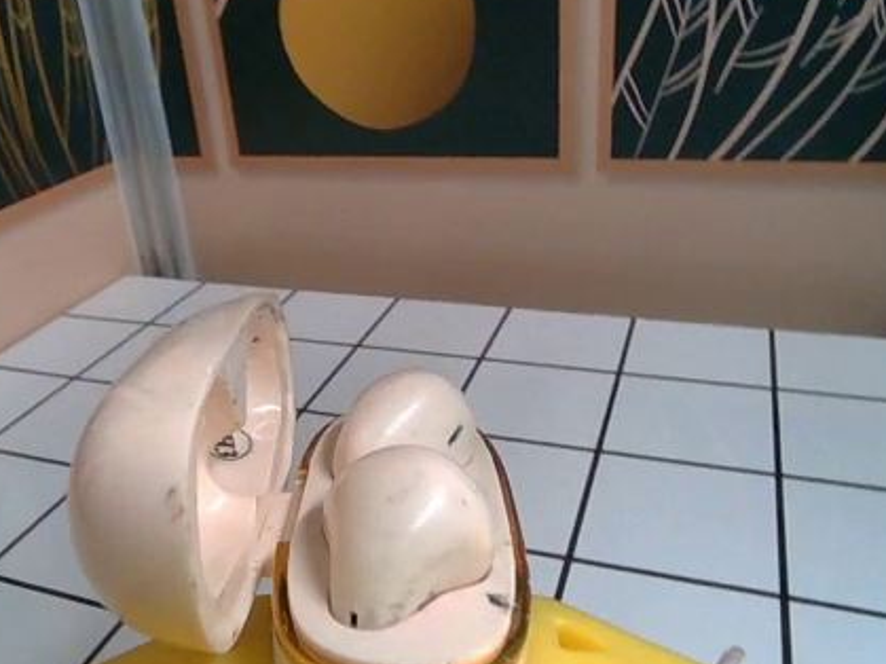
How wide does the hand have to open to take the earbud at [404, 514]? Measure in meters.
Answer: 0.014 meters
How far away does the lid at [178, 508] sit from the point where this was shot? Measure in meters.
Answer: 0.062 meters
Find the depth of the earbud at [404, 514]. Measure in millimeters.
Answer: 66 millimeters
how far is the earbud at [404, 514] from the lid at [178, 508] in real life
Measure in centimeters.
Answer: 1.8 centimeters
